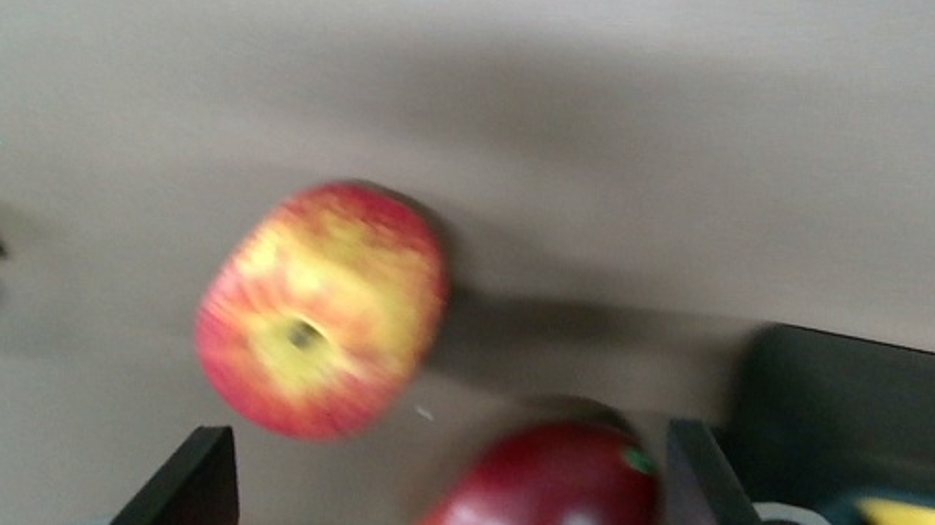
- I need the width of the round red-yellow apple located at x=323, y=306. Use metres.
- 0.062m
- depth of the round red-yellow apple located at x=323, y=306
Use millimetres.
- 199mm
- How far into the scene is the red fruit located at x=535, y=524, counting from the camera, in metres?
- 0.227m
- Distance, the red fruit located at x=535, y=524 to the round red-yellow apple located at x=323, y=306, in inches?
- 3.9in
